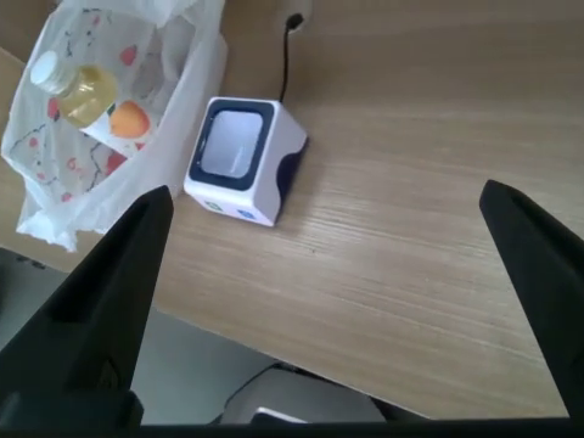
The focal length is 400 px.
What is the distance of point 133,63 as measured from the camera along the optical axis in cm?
54.0

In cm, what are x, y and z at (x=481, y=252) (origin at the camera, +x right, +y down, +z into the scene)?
(15.6, 2.8, 32.9)

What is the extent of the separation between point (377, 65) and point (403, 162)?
0.416 ft

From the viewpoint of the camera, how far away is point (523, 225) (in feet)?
0.34

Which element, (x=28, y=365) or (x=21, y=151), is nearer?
(x=28, y=365)

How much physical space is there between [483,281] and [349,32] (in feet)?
1.05

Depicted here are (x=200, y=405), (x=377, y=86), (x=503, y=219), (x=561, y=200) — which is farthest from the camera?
(x=200, y=405)

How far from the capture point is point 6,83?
753mm

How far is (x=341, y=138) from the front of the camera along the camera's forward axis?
42.2cm

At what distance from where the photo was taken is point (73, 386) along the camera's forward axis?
0.07 metres

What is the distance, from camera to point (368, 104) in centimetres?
42.3

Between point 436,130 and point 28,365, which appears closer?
point 28,365

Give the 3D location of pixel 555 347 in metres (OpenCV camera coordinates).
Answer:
(0.058, 0.029, 0.088)

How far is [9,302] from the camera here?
164.9 cm

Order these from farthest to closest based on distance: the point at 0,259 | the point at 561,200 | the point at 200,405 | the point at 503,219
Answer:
1. the point at 0,259
2. the point at 200,405
3. the point at 561,200
4. the point at 503,219

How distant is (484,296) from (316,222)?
0.537ft

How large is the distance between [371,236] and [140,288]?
0.29 metres

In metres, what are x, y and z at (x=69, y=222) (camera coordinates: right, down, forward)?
(-0.218, 0.003, 0.391)

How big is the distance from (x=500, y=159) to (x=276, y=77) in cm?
27.5

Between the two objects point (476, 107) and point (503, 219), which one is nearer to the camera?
point (503, 219)

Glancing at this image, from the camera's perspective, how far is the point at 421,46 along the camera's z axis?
42.1 centimetres

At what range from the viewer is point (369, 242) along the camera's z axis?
14.58 inches

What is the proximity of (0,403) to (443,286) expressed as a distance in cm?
32.2
